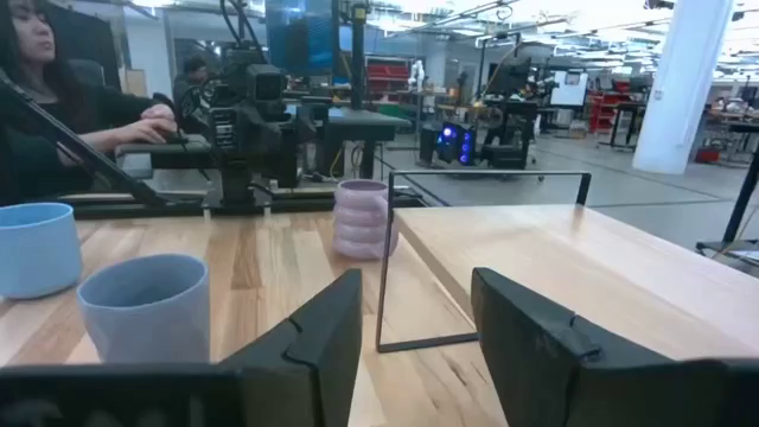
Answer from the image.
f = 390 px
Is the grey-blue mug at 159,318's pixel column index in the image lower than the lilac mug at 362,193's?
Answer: yes
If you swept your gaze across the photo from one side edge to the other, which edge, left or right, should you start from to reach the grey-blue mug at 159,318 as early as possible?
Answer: left
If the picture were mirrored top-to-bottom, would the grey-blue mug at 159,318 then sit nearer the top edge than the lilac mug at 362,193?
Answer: yes
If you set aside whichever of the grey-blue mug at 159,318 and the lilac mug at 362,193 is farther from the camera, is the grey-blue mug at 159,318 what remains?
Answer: yes
